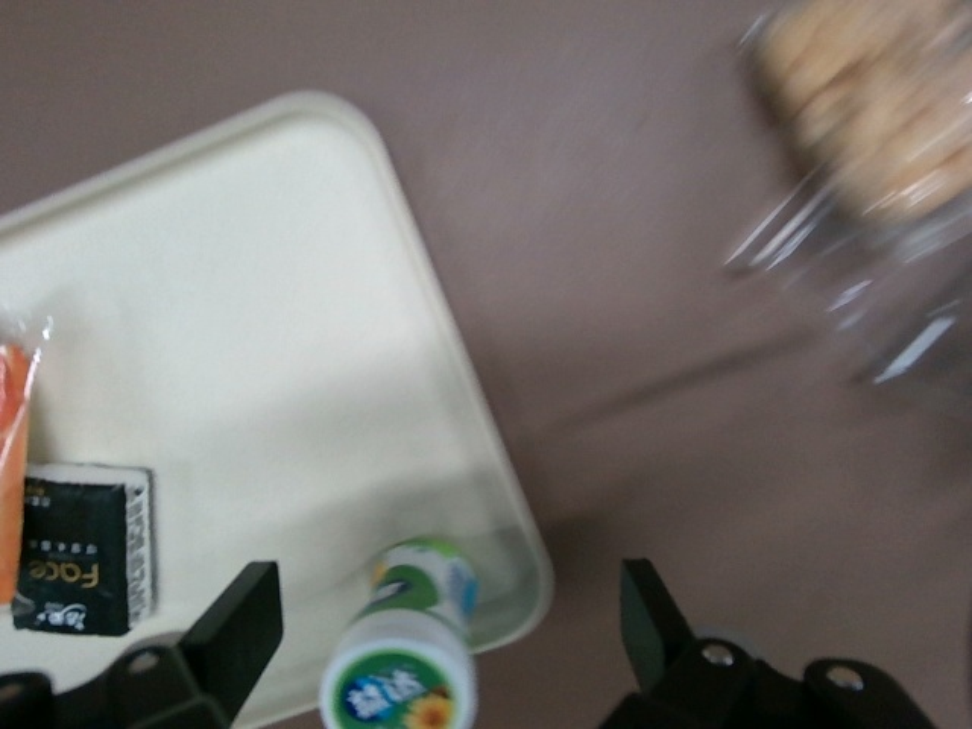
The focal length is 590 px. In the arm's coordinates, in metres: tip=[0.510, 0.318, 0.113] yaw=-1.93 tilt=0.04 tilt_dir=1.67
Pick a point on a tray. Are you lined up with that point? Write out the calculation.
Tray: pixel (258, 345)
Spot straight below the gripper: (483, 440)
Offset right in the image ≈ -0.103 m
Offset up in the image ≈ 0.047 m
Image right, in the arm's axes = (cos(yaw), sin(yaw)) = (cos(-1.93), sin(-1.93)) = (-0.352, -0.936)
Image up, in the arm's axes = (-sin(yaw), cos(yaw)) = (0.936, -0.352)
Move = offset right × image right + offset up × image up = -0.103 × (-0.352, -0.936) + 0.047 × (0.936, -0.352) = (0.080, 0.080) m
New position = tip + move = (0.510, 0.318) + (0.080, 0.080) = (0.590, 0.398) m
Distance to move = √(0.080² + 0.080²) = 0.113 m
Lined up (within 0.02 m)? 0.113 ≥ 0.02, so no
